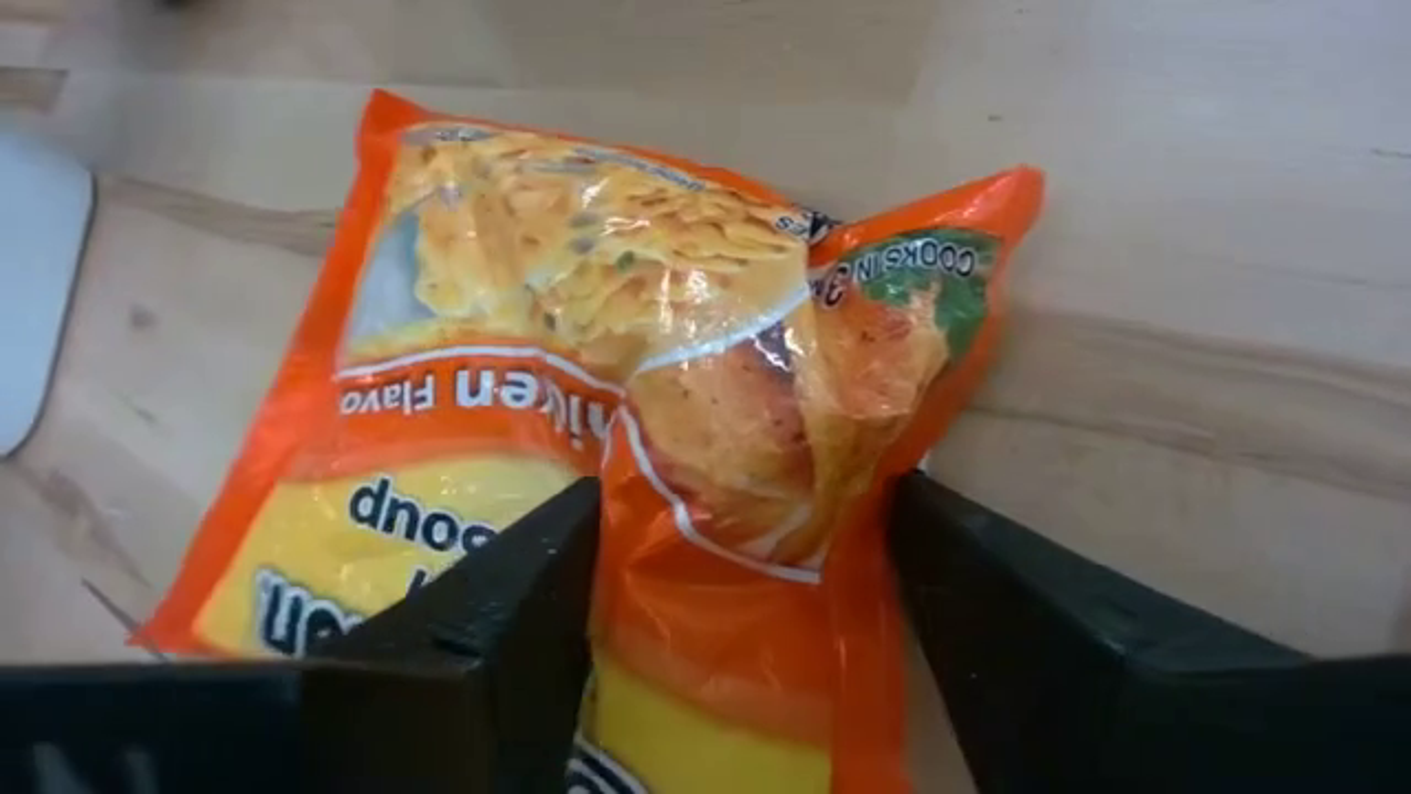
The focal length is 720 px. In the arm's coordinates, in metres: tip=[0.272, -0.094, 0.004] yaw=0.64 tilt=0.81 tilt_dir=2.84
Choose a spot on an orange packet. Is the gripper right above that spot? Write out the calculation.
Orange packet: pixel (640, 420)
Spot straight below the gripper: (774, 523)
Error right in the picture ≈ -0.006 m
Error up in the picture ≈ 0.012 m
Picture right, in the arm's axes = (cos(yaw), sin(yaw)) = (cos(0.64), sin(0.64)) = (0.802, 0.597)
Picture up, in the arm's axes = (-sin(yaw), cos(yaw)) = (-0.597, 0.802)
Move = error right * picture right + error up * picture up = -0.006 * (0.802, 0.597) + 0.012 * (-0.597, 0.802) = (-0.012, 0.006) m
New position = tip + move = (0.272, -0.094) + (-0.012, 0.006) = (0.260, -0.088) m
Distance to move = sqrt((-0.012)^2 + 0.006^2) = 0.013 m
Lined up (within 0.02 m)? 0.013 < 0.02, so yes
